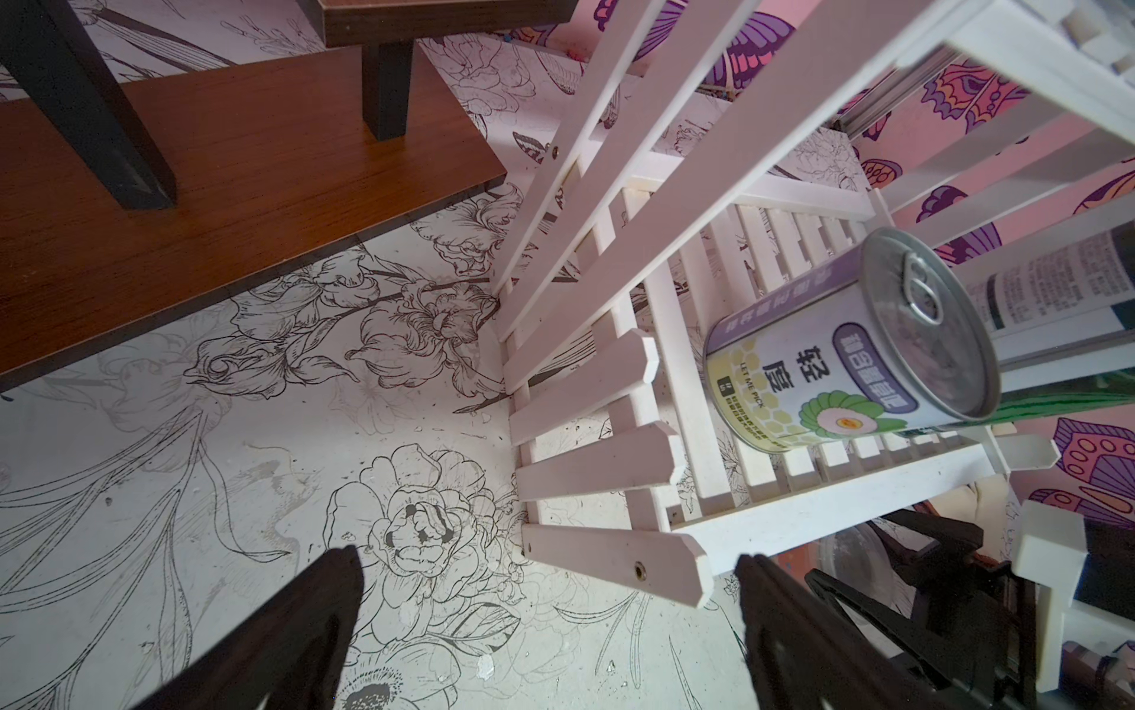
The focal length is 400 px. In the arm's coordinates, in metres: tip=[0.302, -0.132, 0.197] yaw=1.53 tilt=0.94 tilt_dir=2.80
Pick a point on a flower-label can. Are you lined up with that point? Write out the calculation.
Flower-label can: at (861, 351)
Going straight down, the gripper lands at: (442, 548)
Gap right in the picture ~ 0.113 m
Gap up in the picture ~ 0.064 m
Picture right, in the arm's axes = (cos(yaw), sin(yaw)) = (cos(1.53), sin(1.53)) = (0.041, 0.999)
Picture up, in the arm's axes = (-sin(yaw), cos(yaw)) = (-0.999, 0.041)
Move = gap right * picture right + gap up * picture up = 0.113 * (0.041, 0.999) + 0.064 * (-0.999, 0.041) = (-0.059, 0.116) m
Goal = tip + move = (0.302, -0.132) + (-0.059, 0.116) = (0.243, -0.016) m
Length of the move = sqrt((-0.059)**2 + 0.116**2) = 0.130 m
Lined up (within 0.02 m)? 0.130 >= 0.02, so no
